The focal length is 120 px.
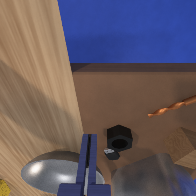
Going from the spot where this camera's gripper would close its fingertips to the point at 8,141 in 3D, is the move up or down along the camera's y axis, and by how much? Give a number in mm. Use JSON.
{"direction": "down", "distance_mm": 25}

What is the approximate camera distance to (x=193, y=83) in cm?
12.5

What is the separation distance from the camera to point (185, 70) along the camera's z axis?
0.123m

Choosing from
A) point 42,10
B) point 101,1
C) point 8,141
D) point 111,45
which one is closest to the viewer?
point 42,10

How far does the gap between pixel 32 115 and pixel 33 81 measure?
0.053m

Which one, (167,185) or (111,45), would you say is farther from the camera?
(111,45)

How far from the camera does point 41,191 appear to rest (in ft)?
1.022

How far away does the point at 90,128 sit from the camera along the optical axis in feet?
0.558

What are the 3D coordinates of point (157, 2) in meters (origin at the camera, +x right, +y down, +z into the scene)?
(0.272, -0.439, 0.566)

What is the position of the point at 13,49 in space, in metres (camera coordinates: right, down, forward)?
(-0.076, -0.044, 0.112)

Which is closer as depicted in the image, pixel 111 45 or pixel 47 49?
pixel 47 49

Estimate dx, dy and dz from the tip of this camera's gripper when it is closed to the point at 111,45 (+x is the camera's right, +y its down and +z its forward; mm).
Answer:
(81, -333, 545)

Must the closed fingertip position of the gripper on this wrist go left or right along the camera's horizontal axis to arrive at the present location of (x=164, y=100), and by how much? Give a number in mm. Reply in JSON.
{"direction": "right", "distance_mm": 84}

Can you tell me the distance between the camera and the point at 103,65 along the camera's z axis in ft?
0.455

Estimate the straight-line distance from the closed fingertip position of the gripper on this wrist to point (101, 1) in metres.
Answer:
0.656

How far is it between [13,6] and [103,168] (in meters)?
0.256

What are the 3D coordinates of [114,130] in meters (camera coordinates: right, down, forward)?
(0.021, 0.042, 0.160)

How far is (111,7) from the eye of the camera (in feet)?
1.912

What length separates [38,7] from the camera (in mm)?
93

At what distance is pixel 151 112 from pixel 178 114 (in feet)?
0.112

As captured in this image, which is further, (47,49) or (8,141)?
(8,141)

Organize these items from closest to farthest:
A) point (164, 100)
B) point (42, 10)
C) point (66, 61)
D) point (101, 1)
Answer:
point (42, 10) → point (66, 61) → point (164, 100) → point (101, 1)

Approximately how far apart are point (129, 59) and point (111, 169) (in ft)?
2.053

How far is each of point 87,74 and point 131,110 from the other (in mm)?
69

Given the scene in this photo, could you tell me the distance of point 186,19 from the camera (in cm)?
60.0

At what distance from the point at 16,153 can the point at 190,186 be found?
11.04 inches

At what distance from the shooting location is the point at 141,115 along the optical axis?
15.4cm
